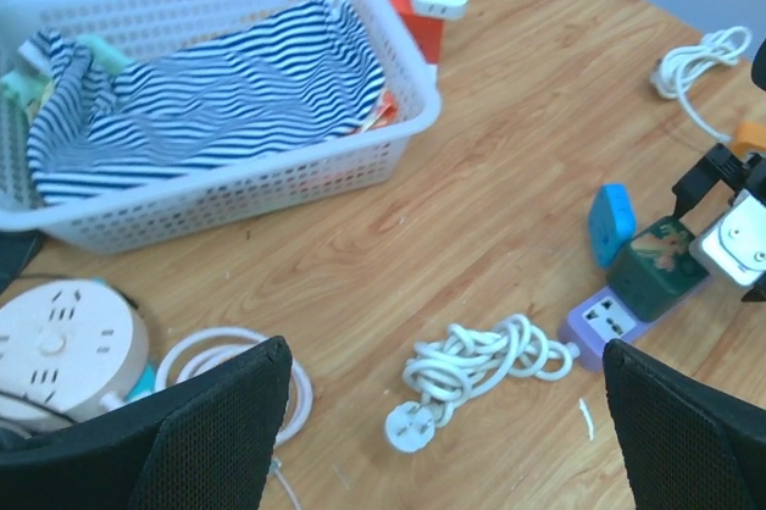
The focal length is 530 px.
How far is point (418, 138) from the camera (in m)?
0.56
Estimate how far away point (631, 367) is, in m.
0.12
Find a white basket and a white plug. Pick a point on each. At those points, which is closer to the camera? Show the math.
White basket: pixel (160, 14), depth: about 50.5 cm
White plug: pixel (411, 419), depth: about 36.8 cm
Depths: 36.8 < 50.5
Closer: white plug
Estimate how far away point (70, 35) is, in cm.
48.5
